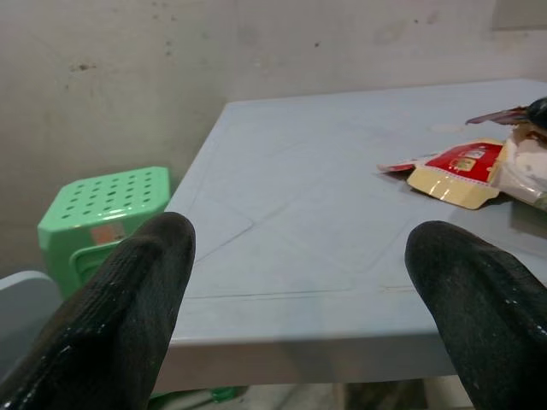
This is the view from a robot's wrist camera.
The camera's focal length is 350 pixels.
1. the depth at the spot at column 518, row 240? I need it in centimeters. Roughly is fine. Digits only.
27
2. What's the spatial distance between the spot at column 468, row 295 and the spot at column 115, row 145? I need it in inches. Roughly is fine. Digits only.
38
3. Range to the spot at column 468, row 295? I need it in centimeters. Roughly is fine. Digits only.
7
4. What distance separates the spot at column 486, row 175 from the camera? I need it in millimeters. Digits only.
334
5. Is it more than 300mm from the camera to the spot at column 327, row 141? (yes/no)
Yes
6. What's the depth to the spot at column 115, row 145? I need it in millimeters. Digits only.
911
